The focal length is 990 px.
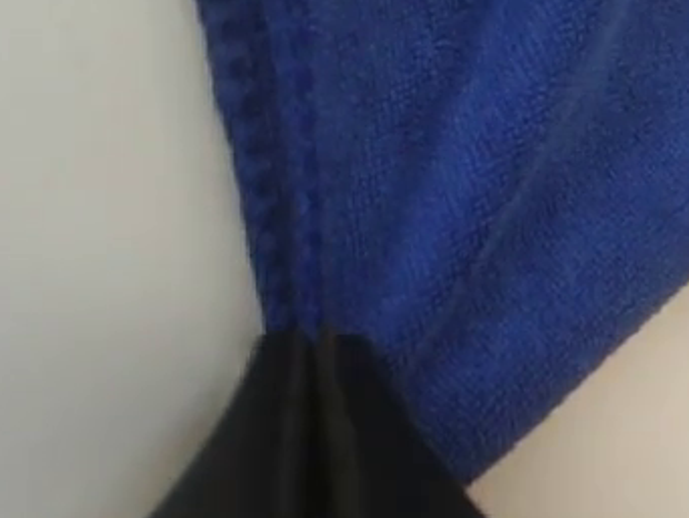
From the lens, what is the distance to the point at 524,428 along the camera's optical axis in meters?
0.15

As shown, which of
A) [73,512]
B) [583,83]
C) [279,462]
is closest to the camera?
[279,462]

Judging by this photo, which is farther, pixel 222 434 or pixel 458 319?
pixel 458 319

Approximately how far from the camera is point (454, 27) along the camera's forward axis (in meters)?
0.14

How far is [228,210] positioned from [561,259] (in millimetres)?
54

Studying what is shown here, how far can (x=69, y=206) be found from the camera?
0.362 ft

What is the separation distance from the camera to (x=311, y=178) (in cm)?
12.7

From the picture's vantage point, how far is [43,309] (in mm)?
110

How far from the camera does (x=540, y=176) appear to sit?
14.5cm

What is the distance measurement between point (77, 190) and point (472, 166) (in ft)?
0.18

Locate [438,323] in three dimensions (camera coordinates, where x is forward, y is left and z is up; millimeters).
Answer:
(139, -13, -9)

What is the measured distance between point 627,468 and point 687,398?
0.063ft

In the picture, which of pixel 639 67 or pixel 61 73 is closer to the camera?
pixel 61 73

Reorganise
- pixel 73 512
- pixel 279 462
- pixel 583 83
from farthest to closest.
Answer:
pixel 583 83 > pixel 73 512 > pixel 279 462

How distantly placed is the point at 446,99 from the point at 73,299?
5.7 centimetres

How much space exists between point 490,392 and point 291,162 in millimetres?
47

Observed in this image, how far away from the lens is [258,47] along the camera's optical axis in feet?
0.40

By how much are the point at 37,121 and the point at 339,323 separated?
4.7 cm

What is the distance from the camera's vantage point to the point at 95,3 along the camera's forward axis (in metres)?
0.11

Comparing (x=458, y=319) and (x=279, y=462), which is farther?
(x=458, y=319)

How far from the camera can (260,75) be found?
122 millimetres

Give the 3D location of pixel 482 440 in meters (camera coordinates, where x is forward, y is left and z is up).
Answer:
(0.147, -0.020, -0.026)

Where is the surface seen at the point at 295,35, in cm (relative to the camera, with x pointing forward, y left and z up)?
(12.3, 0.6, 2.8)
